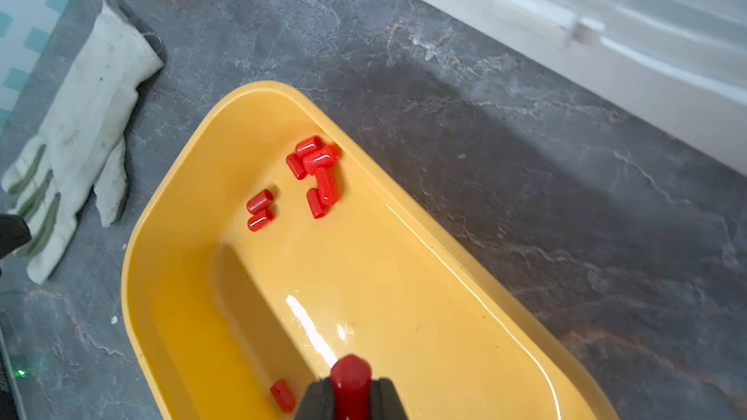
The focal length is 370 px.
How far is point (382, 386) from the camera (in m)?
0.089
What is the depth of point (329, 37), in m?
0.263
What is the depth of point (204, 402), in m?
0.204
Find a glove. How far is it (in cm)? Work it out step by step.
Position in the image: (69, 161)
Opposite edges: (25, 256), (149, 44)
Apparent size = sqrt((149 - 25)^2 + (256 - 44)^2) = 246 px
Real size ≈ 24.7 cm
Distance from the camera = focal length * real size / apparent size = 370 * 24.7 / 246 = 37.2 cm
